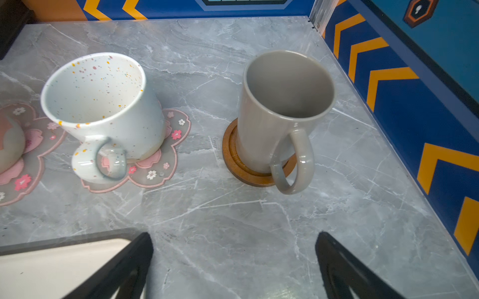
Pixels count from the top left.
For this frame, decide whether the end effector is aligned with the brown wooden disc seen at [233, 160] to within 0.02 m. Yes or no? No
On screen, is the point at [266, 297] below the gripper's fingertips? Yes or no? Yes
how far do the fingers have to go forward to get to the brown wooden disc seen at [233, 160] About 5.2 in
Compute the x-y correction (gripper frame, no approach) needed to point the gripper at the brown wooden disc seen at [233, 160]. 0.1 in right, then 1.3 in down
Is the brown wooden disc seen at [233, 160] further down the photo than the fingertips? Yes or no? No
